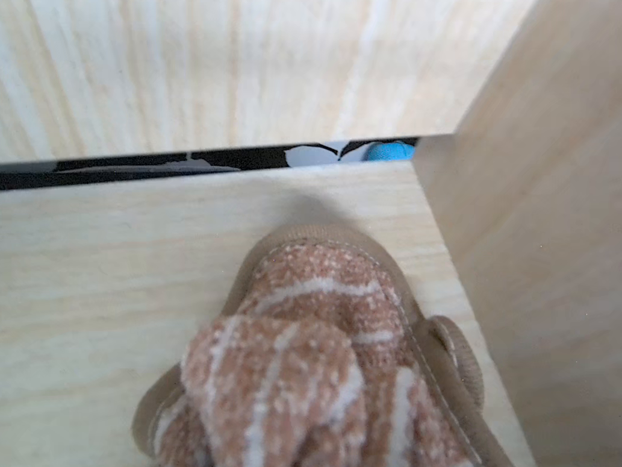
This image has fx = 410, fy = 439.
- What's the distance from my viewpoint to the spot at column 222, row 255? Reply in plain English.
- 141mm.
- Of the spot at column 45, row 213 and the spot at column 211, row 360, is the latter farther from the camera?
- no
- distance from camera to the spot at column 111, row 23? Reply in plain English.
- That's 82mm.
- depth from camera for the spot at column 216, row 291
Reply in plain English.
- Estimated at 135mm.
